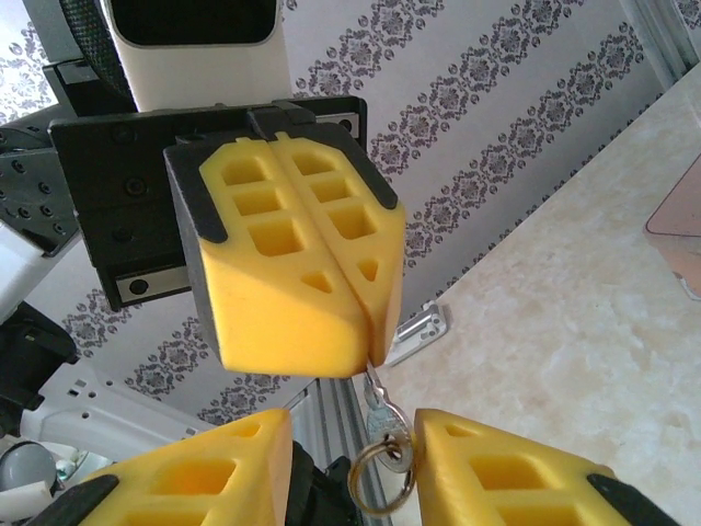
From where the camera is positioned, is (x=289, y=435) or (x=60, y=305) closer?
(x=289, y=435)

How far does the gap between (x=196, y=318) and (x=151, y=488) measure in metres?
0.676

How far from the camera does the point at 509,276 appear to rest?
1.922ft

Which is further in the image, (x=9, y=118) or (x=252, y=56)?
(x=9, y=118)

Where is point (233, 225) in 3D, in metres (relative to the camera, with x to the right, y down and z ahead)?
(-0.025, -0.009, 0.094)

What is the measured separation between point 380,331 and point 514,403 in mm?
406

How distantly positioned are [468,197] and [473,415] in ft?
1.205

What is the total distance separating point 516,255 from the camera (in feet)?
1.992

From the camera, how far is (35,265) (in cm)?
25.0

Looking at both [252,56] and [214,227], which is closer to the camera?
[214,227]

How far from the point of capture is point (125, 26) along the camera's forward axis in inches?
4.31

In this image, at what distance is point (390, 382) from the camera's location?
1.990ft

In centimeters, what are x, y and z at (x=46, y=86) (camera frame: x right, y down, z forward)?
(-39.6, -23.6, 55.4)

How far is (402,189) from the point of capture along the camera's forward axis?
68.1cm

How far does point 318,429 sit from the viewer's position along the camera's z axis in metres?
0.650

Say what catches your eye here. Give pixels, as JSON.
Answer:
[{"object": "key", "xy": [382, 414]}]

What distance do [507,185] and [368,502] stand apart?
515mm

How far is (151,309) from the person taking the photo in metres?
0.682
